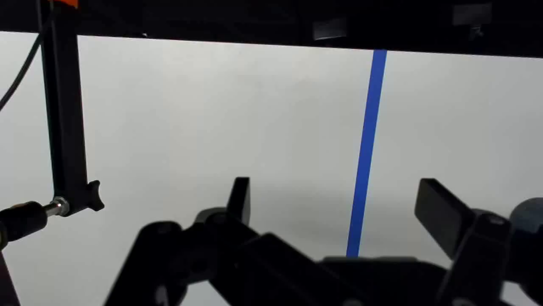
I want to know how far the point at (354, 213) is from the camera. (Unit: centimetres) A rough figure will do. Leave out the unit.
62

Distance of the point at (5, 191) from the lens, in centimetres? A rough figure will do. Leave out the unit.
77

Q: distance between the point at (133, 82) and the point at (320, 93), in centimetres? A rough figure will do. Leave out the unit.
40

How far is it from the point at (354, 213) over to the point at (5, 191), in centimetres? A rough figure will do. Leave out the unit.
84

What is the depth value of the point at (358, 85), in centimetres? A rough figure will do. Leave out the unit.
58

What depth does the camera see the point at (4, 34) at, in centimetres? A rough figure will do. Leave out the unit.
68

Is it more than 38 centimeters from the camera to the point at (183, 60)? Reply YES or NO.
YES.

